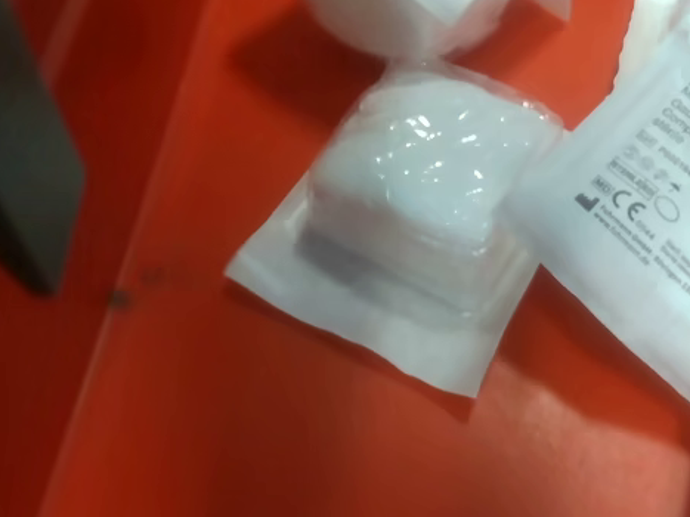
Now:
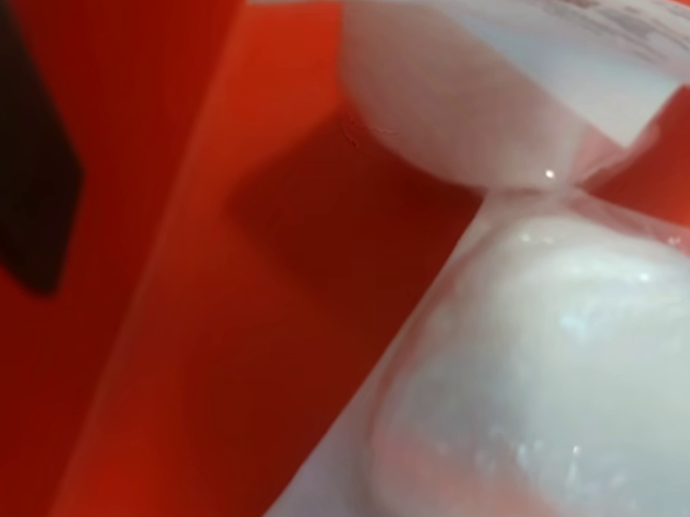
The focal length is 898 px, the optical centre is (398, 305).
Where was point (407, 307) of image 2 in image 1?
[336, 130]
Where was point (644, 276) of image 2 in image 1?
[455, 101]
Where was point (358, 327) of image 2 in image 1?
[306, 141]
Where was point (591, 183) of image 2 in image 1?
[451, 55]
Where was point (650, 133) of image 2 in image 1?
[492, 25]
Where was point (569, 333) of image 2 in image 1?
[416, 129]
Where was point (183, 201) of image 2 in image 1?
[196, 64]
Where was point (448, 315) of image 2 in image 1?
[354, 121]
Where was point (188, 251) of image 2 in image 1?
[200, 95]
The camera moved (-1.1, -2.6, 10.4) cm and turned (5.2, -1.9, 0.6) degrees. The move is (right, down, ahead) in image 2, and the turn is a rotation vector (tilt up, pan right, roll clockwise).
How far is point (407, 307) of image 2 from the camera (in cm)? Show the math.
Same point in image 1: (336, 130)
Lens distortion: small
With the camera's turn undone = (336, 130) rotated by (-5.2, 1.9, -0.6) degrees = (365, 214)
Shift in y = 214 - 307 = -93 px
Pixels from centre = 214 - 305 = -91 px
Depth = (focal length * move down - pixels from centre * move ahead) / shift = (898 * (-2.6) - (-91) * 10.4) / (-93) = (-2334.8 - (-946.4)) / (-93) = -1388.4 / (-93) = 14.9 cm
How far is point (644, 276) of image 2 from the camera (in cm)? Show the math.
Same point in image 1: (455, 101)
Lens distortion: small
With the camera's turn undone = (455, 101) rotated by (-5.2, 1.9, -0.6) degrees = (482, 184)
Shift in x = 482 - 644 = -162 px
Pixels from centre = 482 - 398 = 84 px
Depth = (focal length * move right - pixels from centre * move ahead) / shift = (898 * (-1.1) - 84 * 10.4) / (-162) = (-987.8 - 873.6) / (-162) = -1861.4 / (-162) = 11.5 cm
